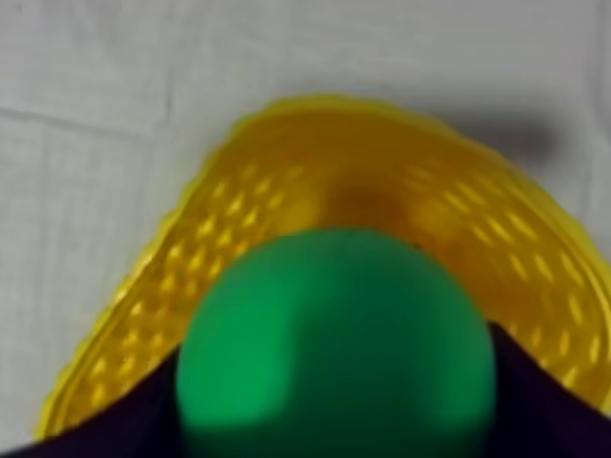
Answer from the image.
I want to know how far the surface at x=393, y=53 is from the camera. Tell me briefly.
About 0.317m.
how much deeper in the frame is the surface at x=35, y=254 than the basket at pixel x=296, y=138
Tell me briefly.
Close to 0.101m.
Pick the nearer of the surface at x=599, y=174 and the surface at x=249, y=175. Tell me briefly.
Looks like the surface at x=249, y=175.
